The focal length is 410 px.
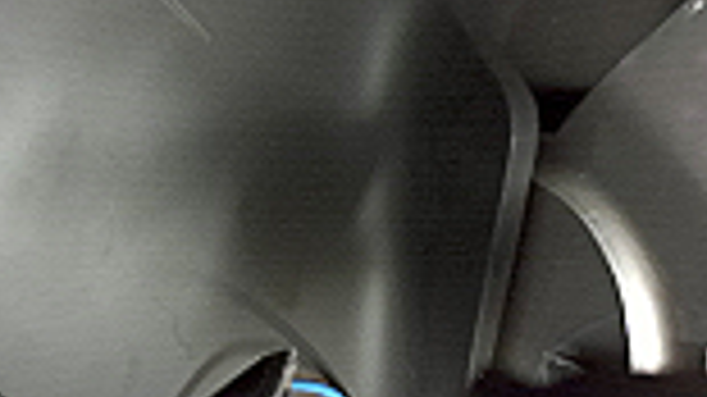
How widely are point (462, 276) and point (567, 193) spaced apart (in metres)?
0.045

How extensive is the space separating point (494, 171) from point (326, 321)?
9.0 cm

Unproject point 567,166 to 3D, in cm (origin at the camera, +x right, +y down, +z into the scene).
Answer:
(6.9, -1.0, 13.2)

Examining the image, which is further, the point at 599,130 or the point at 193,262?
the point at 193,262

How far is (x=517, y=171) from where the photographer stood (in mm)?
129

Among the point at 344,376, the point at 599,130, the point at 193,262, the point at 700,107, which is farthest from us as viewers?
the point at 344,376

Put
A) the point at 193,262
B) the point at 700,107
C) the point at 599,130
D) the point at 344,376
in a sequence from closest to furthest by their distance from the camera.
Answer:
the point at 700,107 → the point at 599,130 → the point at 193,262 → the point at 344,376

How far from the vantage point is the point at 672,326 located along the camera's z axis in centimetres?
10.5

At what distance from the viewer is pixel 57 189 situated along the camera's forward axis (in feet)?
0.419

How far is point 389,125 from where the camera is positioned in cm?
15.3

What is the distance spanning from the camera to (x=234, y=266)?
0.151 metres

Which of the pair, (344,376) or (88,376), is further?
(344,376)

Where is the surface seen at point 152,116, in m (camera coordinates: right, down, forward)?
(-0.066, -0.027, 0.133)

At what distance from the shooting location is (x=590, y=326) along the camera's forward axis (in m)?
0.121

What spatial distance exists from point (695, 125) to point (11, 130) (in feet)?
0.622

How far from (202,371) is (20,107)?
0.109 m

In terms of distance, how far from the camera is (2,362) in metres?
0.132

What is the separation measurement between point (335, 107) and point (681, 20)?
0.102 meters

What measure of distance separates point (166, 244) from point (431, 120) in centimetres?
10.3

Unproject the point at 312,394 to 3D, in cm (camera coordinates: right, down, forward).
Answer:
(-1.8, 8.5, 17.4)

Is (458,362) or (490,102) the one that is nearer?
(490,102)

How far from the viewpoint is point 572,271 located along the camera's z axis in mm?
126

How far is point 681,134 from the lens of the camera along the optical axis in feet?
0.347
